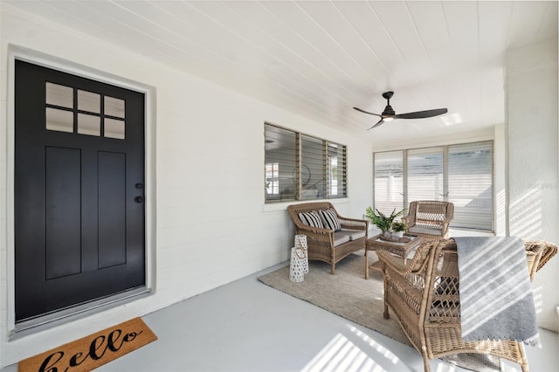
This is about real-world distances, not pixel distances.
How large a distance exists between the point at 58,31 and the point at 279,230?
10.7 feet

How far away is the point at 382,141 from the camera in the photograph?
689 centimetres

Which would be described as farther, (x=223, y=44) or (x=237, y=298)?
(x=237, y=298)

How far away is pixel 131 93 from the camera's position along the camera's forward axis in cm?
244

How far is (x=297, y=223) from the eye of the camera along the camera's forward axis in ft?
12.0

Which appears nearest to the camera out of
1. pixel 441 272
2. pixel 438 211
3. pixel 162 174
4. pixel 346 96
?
pixel 441 272

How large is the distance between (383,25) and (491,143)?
5355mm

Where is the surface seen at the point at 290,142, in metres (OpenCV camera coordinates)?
(0.19, -0.76, 4.29)

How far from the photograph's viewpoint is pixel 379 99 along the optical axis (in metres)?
3.54

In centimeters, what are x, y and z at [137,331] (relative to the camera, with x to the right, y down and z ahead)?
(-121, 124, 208)

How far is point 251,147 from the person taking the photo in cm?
350

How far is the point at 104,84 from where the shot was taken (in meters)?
2.27

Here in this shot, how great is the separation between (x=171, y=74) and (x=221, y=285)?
2486 millimetres

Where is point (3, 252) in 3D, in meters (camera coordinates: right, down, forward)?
(-1.91, 0.46, 1.69)

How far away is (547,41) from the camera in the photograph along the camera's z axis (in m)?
2.07

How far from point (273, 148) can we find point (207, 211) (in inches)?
62.3

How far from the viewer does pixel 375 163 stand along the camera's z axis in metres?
7.20

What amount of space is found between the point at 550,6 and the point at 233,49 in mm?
2383

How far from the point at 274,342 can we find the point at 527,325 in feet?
5.28

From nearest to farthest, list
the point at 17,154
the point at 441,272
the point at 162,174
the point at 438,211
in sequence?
the point at 441,272 → the point at 17,154 → the point at 162,174 → the point at 438,211

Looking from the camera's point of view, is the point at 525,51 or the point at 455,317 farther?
the point at 525,51

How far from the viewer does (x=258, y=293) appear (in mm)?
2787
